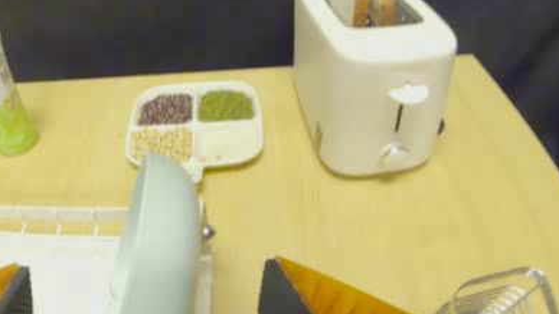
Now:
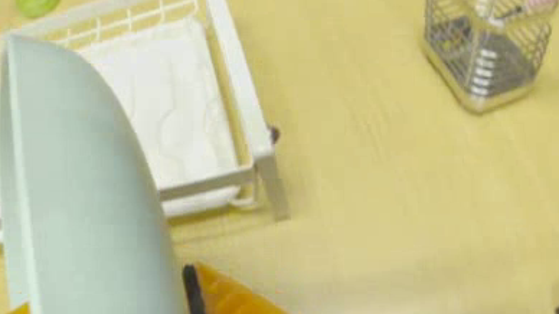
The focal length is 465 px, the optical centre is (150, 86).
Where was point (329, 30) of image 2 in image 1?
hidden
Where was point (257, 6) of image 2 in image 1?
[249, 230]
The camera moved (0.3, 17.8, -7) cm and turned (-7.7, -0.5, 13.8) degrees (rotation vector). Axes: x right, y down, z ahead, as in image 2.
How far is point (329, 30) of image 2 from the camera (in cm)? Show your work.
In image 1: hidden, so can't triangulate
Depth by eye ≈ 43.2 cm
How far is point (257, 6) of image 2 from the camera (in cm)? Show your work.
In image 1: (249, 230)
Lens distortion: too large to triangulate
Depth by eye ≈ 49.8 cm
